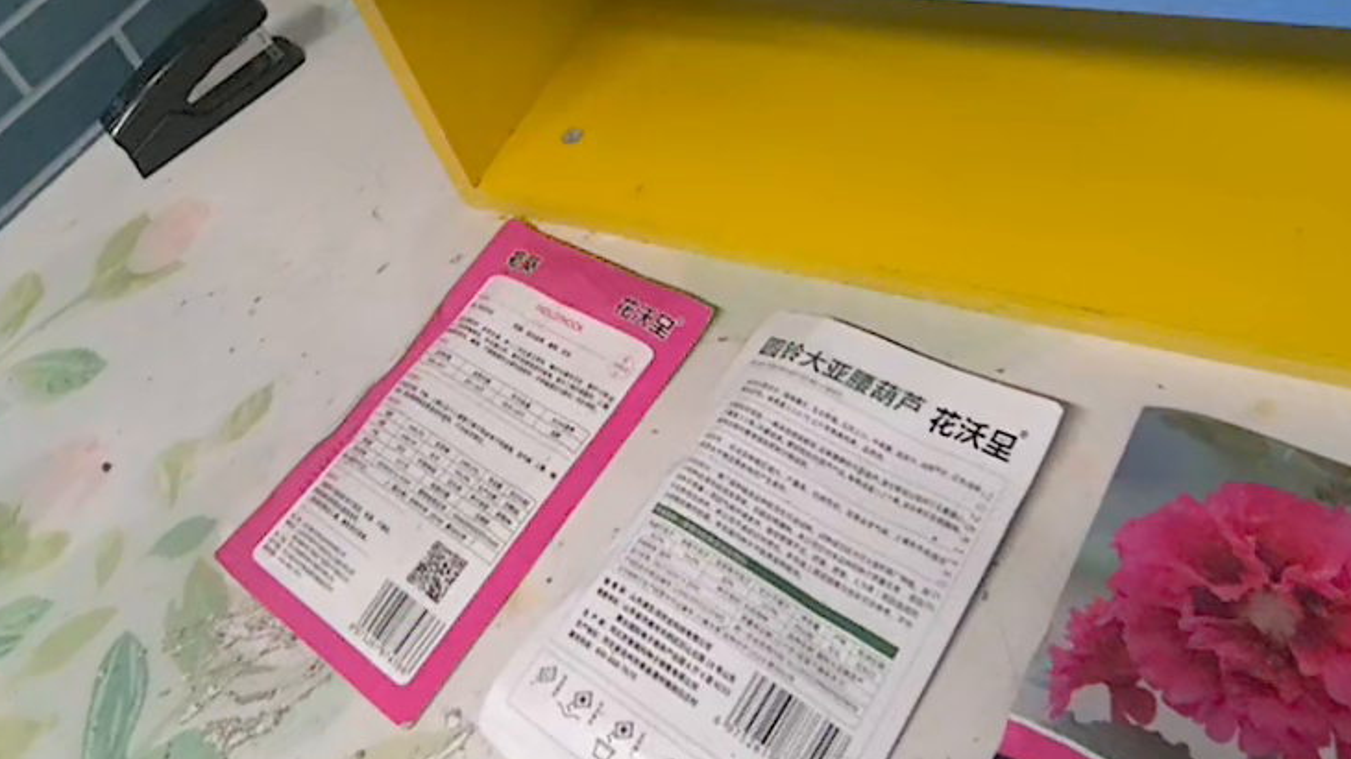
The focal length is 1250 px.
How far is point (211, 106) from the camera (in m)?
0.663
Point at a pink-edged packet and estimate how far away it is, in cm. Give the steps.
Location: (418, 508)
Edges: (310, 643), (636, 275)
Size in the image = √((636 − 310)² + (643 − 275)²) = 492 px
Real size ≈ 17.3 cm
Depth = focal length × real size ÷ size in the image = 1250 × 17.3 ÷ 492 = 44.0 cm
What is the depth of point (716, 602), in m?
0.391
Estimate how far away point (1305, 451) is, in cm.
36.6
